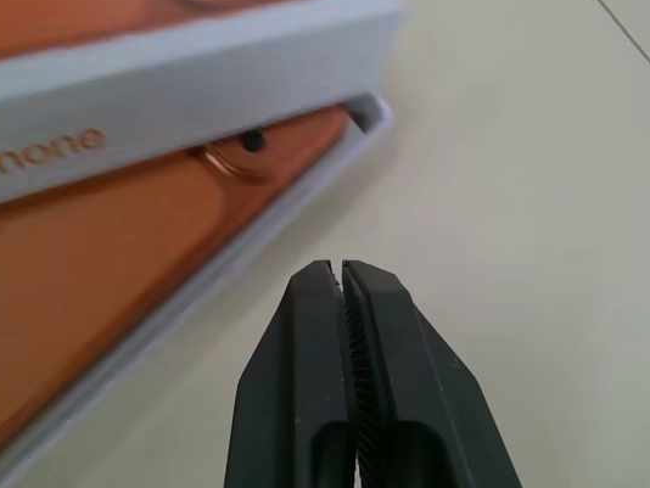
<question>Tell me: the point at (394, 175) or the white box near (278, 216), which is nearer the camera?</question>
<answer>the white box near (278, 216)</answer>
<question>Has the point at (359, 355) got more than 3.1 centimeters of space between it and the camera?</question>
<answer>yep</answer>
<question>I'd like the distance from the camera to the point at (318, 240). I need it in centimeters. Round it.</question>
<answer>15 centimeters</answer>
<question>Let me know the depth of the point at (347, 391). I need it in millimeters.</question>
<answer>63 millimeters</answer>
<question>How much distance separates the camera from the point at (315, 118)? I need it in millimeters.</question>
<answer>145 millimeters</answer>
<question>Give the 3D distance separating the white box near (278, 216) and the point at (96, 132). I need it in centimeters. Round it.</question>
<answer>5 centimeters</answer>
